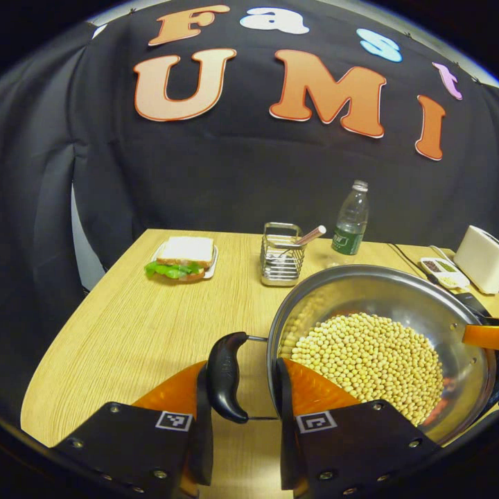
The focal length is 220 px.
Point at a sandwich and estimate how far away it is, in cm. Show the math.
Position in the image: (183, 260)
Opposite edges: (155, 257), (212, 259)
Span in the image = √((212 - 155)² + (259 - 257)²) = 57 px
Physical span ≈ 10.4 cm
Distance = focal length × physical span / span in the image = 220 × 10.4 / 57 = 40.1 cm
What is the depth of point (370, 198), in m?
0.619
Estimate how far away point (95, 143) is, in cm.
49.9
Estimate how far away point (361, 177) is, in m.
0.585
